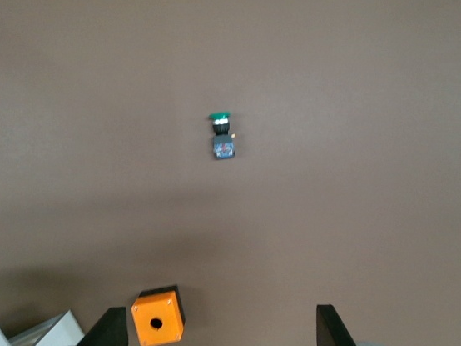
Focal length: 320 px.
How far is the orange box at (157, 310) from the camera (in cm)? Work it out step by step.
True span ≈ 9.8 cm
Edges: (153, 289), (163, 343)
Span in pixels = √((163 - 153)² + (343 - 289)²) = 55 px
Depth = focal length · true span / span in pixels = 320 · 9.8 / 55 = 57.0 cm
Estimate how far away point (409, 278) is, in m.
0.64
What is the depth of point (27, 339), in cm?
57.1
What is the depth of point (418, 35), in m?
0.57
